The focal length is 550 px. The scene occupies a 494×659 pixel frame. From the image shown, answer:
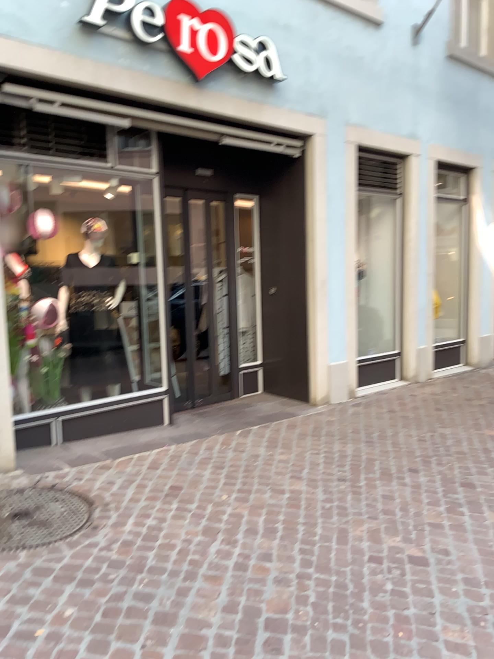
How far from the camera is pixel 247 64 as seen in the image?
4578mm

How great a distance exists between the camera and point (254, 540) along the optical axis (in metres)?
2.73

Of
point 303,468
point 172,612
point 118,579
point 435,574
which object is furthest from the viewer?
point 303,468

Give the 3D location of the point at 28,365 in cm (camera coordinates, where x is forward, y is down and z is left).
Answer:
(449, 31, 180)

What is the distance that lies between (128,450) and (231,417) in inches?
50.0

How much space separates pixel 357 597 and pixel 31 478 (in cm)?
207

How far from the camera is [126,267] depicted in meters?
4.90

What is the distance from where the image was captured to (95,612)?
2121mm

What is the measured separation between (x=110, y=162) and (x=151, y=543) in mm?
2982

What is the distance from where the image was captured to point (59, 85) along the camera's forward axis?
3.59 metres

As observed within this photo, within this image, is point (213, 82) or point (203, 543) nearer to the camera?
point (203, 543)

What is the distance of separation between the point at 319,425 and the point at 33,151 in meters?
3.11

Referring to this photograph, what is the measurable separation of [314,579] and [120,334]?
291cm

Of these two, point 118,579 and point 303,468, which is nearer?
point 118,579

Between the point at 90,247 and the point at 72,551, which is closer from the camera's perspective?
the point at 72,551

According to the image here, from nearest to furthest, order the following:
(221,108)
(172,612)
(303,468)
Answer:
1. (172,612)
2. (303,468)
3. (221,108)

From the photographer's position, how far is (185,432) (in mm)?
4395

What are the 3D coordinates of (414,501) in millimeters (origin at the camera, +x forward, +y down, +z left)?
(3281, 1044, -995)

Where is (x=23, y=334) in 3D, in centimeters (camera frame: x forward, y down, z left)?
(440, 6, 181)

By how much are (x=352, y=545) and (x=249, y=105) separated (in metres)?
3.56

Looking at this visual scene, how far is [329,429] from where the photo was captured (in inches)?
182

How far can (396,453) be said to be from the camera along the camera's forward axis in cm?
410

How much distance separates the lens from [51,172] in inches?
158
